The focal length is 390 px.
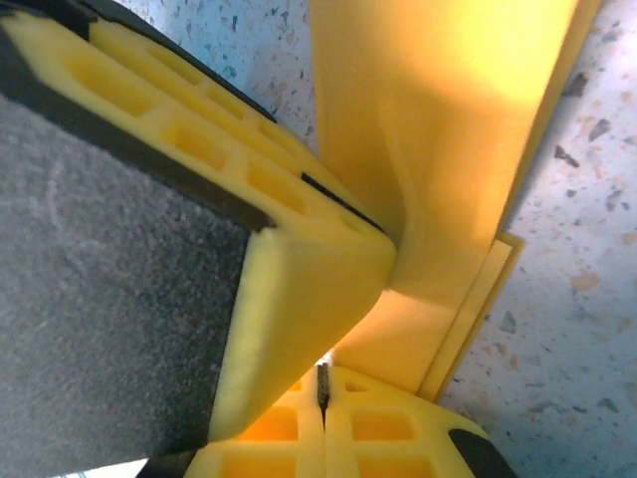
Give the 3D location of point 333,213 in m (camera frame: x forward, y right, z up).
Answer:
(0.060, 0.002, 0.004)

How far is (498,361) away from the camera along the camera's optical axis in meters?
0.069

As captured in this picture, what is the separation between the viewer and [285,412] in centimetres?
7.0

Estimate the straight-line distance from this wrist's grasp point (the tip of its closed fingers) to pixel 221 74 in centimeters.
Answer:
8.5

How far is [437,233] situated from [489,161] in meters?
0.015

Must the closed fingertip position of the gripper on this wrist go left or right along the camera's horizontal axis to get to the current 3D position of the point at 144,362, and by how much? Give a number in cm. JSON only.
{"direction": "left", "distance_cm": 2.1}

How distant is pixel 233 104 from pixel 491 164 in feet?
0.155

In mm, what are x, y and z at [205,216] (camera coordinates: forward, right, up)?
(36, -11, 2)

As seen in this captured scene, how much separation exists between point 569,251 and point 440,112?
0.100 feet

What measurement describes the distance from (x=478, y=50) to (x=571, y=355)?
0.166 feet

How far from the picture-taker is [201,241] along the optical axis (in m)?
0.038

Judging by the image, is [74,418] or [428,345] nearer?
[74,418]

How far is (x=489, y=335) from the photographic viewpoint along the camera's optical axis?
0.229 feet

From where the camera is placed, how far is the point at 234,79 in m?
0.102

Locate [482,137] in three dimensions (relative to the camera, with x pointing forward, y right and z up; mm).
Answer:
(62, 26, 17)

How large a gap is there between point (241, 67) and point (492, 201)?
7.1 centimetres

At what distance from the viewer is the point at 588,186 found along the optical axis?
58mm

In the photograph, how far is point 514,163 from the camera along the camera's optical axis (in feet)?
0.200

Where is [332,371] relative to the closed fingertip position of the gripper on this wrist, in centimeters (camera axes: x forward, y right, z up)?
(-0.8, 0.1, 0.6)

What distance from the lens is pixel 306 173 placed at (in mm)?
67

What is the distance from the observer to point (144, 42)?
66 millimetres

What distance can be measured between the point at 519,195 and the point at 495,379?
3.3 centimetres

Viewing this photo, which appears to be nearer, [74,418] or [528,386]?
[74,418]
